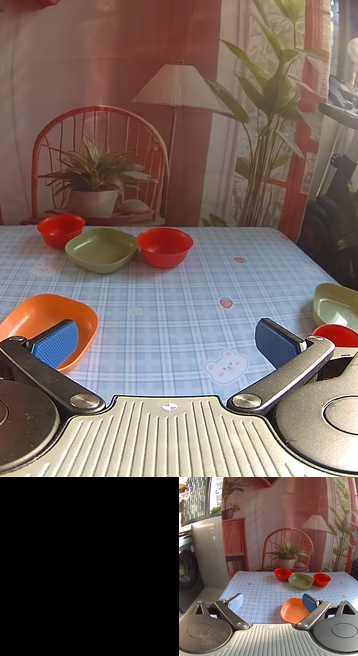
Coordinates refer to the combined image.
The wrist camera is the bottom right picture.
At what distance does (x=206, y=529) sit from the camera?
3.354 ft

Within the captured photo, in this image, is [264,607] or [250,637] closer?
[250,637]

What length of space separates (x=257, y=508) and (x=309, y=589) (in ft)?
2.022

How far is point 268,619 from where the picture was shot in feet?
1.176

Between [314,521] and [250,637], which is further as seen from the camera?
[314,521]

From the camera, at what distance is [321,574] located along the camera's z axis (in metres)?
0.582

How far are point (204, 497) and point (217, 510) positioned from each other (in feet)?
1.350

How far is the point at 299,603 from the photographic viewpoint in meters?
0.417

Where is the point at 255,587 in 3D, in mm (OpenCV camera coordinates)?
(-71, 114, 561)

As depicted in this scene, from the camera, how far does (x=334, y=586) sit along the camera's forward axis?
1.731ft

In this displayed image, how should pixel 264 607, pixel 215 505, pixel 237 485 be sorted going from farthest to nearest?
pixel 215 505 > pixel 237 485 > pixel 264 607

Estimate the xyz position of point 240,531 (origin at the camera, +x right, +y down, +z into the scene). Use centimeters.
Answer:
(-20.6, -25.3, 70.7)

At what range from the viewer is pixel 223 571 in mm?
1248

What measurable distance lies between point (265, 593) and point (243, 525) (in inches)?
19.36

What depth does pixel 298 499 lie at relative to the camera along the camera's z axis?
0.597 metres

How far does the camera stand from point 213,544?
1098mm

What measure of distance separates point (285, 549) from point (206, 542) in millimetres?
968

